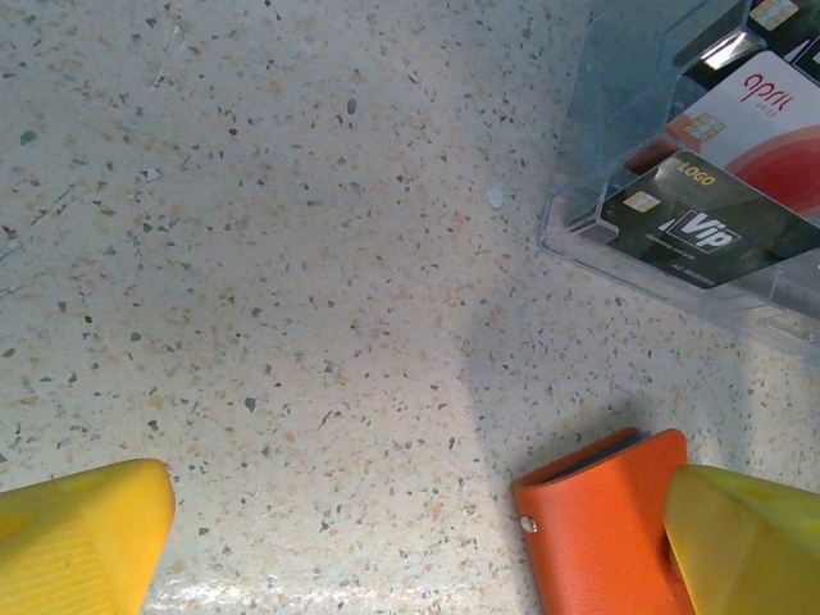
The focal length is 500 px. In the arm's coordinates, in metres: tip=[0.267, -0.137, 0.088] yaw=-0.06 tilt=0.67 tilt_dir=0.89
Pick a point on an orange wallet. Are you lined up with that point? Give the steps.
Orange wallet: at (591, 509)
Where the gripper would land if lowered vertically: (317, 423)
Gap right in the image ≈ 0.099 m
Gap up in the image ≈ -0.036 m
Image right, in the arm's axes = (cos(yaw), sin(yaw)) = (cos(-0.06), sin(-0.06)) = (0.998, -0.060)
Image up, in the arm's axes = (-sin(yaw), cos(yaw)) = (0.060, 0.998)
Move = gap right × image right + gap up × image up = 0.099 × (0.998, -0.060) + (-0.036) × (0.060, 0.998) = (0.097, -0.042) m
New position = tip + move = (0.267, -0.137) + (0.097, -0.042) = (0.364, -0.179) m
Length of the move = √(0.097² + (-0.042)²) = 0.106 m
Lined up (within 0.02 m)? 0.106 ≥ 0.02, so no
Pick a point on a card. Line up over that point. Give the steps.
Card: at (689, 221)
Where the gripper would land if lowered vertically: (317, 423)
Gap right in the image ≈ 0.134 m
Gap up in the image ≈ 0.072 m
Image right, in the arm's axes = (cos(yaw), sin(yaw)) = (cos(-0.06), sin(-0.06)) = (0.998, -0.060)
Image up, in the arm's axes = (-sin(yaw), cos(yaw)) = (0.060, 0.998)
Move = gap right × image right + gap up × image up = 0.134 × (0.998, -0.060) + 0.072 × (0.060, 0.998) = (0.138, 0.064) m
New position = tip + move = (0.267, -0.137) + (0.138, 0.064) = (0.405, -0.073) m
Length of the move = √(0.138² + 0.064²) = 0.152 m
Lined up already (within 0.02 m)? 0.152 ≥ 0.02, so no
